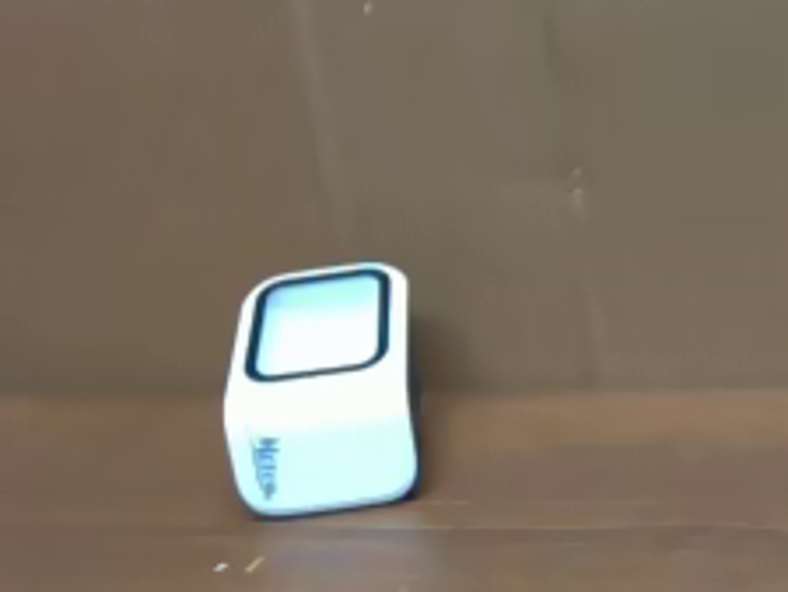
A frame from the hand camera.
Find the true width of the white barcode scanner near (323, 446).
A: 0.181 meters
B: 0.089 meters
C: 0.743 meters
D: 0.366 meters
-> B
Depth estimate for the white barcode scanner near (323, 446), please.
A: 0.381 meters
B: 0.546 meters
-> B
